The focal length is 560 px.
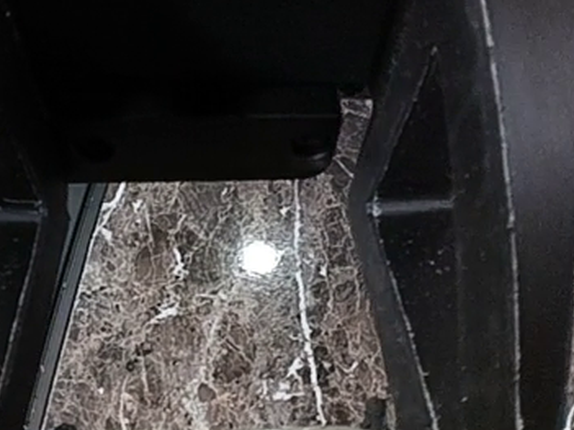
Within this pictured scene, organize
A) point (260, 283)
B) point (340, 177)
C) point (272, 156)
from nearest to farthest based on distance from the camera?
point (272, 156)
point (260, 283)
point (340, 177)

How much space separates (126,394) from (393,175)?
419 mm

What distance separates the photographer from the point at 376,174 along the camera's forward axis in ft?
0.292

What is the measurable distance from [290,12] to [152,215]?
0.461m

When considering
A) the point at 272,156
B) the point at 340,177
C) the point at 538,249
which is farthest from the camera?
the point at 340,177

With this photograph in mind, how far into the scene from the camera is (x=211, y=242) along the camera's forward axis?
0.520 meters

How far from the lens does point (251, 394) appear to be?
1.542 feet

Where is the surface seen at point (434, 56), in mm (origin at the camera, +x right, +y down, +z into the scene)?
(18, -19, 65)

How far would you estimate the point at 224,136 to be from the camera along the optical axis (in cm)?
9.7

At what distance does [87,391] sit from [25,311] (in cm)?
41.0

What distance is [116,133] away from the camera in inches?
3.67

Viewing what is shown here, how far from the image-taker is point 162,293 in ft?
1.604

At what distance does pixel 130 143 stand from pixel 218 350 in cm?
40.7

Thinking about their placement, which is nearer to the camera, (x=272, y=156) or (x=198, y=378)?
(x=272, y=156)

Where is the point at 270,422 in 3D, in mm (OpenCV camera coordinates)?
(-11, 179, 463)

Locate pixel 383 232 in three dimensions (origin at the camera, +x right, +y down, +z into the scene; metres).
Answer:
(0.015, 0.003, 0.088)

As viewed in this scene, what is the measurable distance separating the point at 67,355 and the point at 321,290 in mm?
238

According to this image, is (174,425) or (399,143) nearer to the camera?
(399,143)

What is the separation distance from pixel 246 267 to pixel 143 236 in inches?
3.93

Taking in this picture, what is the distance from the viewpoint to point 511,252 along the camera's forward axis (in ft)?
0.157

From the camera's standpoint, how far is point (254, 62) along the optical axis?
8.5 cm

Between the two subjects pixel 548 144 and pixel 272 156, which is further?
pixel 272 156

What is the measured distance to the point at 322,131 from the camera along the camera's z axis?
99 mm
